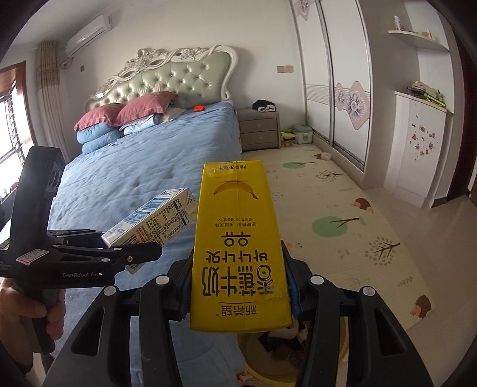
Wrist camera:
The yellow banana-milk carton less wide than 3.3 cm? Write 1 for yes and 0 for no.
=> 0
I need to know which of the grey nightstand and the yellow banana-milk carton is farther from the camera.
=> grey nightstand
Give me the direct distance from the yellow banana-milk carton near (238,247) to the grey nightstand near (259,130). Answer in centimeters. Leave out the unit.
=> 182.0
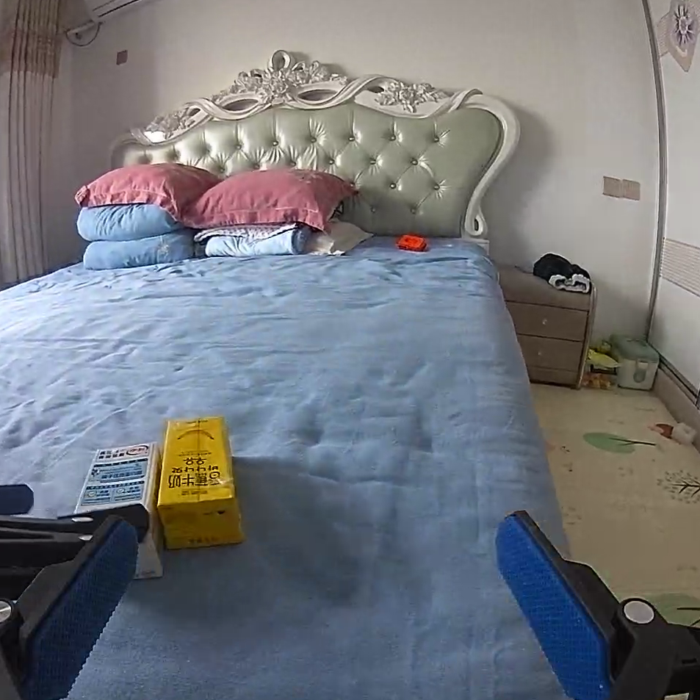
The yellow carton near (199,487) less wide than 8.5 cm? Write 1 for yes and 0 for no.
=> 1
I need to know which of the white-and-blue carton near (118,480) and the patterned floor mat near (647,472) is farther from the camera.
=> patterned floor mat
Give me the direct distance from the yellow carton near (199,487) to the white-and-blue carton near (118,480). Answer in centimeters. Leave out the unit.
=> 6.1
